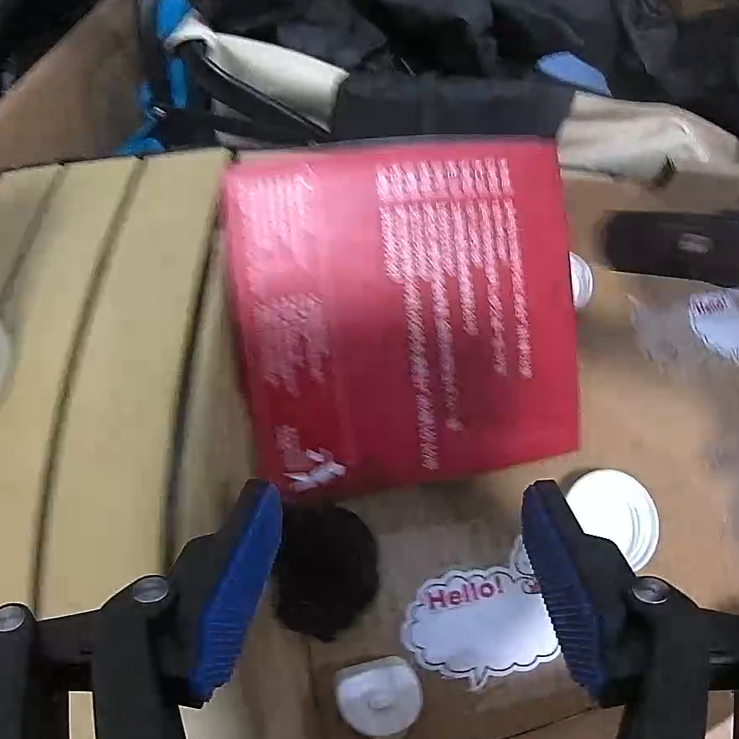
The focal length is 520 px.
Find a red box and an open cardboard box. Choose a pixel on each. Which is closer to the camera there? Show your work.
Red box: at (402, 319), depth ≈ 15.2 cm
Open cardboard box: at (695, 412), depth ≈ 21.4 cm
Compare the depths: 15.2 < 21.4
Closer to the camera: red box
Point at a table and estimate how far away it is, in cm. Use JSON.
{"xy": [19, 495], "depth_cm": 16.7}
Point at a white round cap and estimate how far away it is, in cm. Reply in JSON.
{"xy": [617, 516], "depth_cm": 17.0}
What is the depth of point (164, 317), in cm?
21.4
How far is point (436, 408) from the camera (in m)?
0.158
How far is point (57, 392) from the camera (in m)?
0.191
